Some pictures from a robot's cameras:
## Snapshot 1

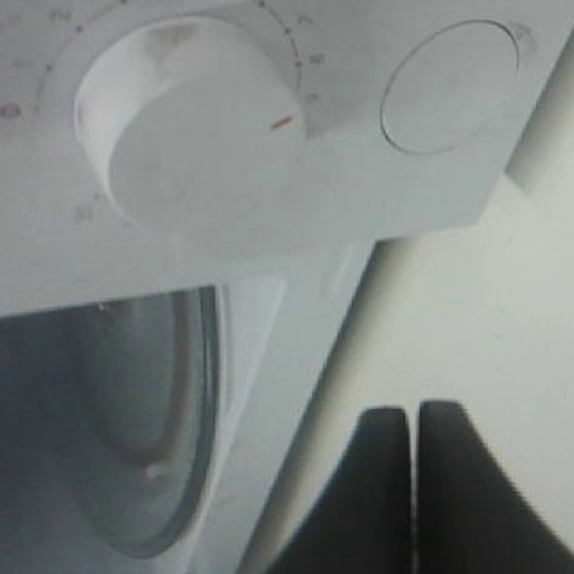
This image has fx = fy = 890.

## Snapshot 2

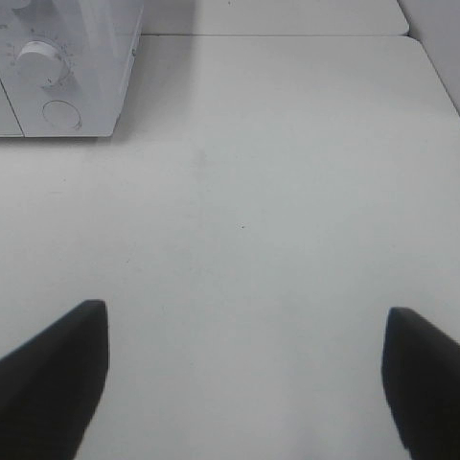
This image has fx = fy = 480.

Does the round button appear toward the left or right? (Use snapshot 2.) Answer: left
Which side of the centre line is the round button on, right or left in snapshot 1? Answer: right
